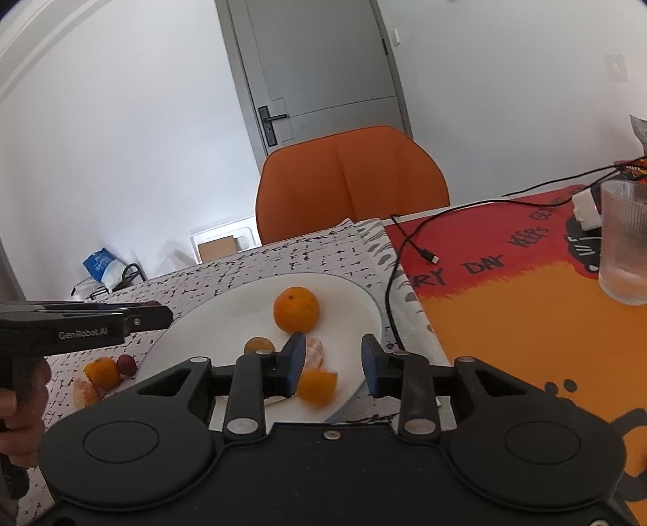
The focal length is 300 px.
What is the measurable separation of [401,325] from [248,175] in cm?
158.6

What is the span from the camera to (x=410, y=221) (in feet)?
1.549

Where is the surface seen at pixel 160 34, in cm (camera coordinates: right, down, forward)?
(-102.8, -139.0, 117.4)

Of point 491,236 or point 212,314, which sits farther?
point 491,236

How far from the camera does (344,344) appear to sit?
22.5cm

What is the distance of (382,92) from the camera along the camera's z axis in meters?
1.473

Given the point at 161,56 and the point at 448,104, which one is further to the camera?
the point at 161,56

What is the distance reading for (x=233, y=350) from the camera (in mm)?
263

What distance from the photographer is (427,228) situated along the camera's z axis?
1.438ft

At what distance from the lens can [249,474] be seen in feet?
0.140

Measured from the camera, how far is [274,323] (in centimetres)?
28.2

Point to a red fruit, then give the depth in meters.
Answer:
[126, 363], 0.259 meters

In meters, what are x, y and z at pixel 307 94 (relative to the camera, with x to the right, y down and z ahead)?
(-0.134, -0.942, 1.449)

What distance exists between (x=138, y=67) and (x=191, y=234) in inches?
45.74

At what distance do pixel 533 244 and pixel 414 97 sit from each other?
1334 mm

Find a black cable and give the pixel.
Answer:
(409, 238)

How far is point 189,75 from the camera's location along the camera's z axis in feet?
4.363

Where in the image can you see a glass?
(625, 242)

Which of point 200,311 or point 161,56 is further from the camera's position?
point 161,56

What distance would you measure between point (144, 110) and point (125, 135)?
208 mm

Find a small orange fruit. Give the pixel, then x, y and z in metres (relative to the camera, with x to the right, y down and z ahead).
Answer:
(318, 387), at (-0.009, 0.071, 0.169)
